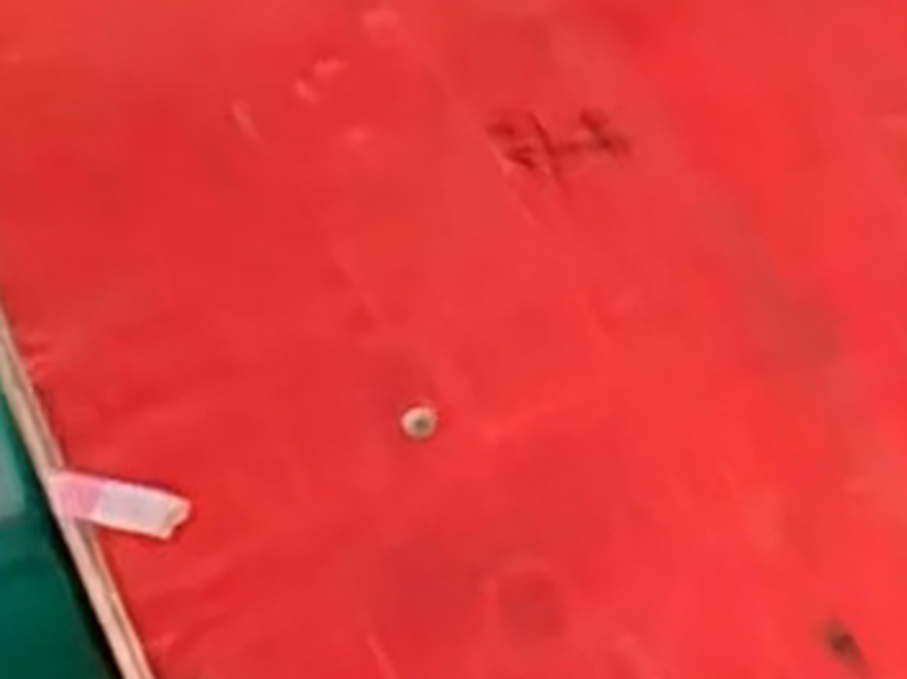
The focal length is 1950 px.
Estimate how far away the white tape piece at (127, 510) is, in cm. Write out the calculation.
Opposite edges: (46, 489), (189, 518)
Real size ≈ 4.0 cm
Apparent size = √((189 - 46)² + (518 - 489)²) = 146 px
Distance from the camera = focal length × real size / apparent size = 1950 × 4.0 / 146 = 53.4 cm
